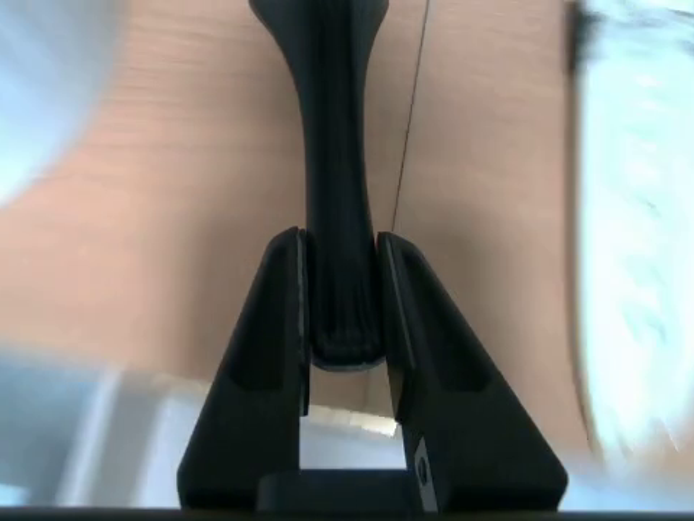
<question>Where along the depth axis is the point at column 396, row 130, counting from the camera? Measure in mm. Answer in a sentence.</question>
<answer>The estimated depth of the point at column 396, row 130 from the camera is 204mm.</answer>
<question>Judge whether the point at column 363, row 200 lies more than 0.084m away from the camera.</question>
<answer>Yes</answer>
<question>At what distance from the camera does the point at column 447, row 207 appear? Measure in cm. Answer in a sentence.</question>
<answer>The point at column 447, row 207 appears at a camera distance of 19.6cm.</answer>
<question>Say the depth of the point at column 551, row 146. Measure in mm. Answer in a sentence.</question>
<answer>In camera coordinates, the point at column 551, row 146 has a depth of 205mm.</answer>
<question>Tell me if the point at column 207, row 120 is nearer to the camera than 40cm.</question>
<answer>Yes</answer>
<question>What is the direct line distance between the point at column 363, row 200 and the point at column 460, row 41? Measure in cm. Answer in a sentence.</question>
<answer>The 3D distance between the point at column 363, row 200 and the point at column 460, row 41 comes to 12.7cm.</answer>
